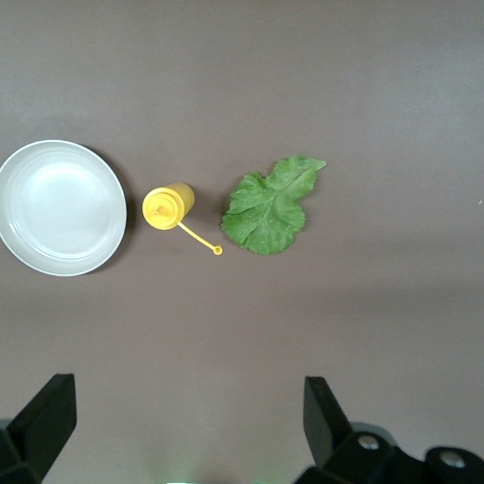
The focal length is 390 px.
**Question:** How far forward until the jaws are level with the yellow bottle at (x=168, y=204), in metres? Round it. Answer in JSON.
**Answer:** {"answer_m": 0.28}

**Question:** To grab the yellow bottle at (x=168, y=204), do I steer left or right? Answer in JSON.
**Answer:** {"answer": "left"}

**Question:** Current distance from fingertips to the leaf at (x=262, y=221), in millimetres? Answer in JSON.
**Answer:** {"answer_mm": 431}

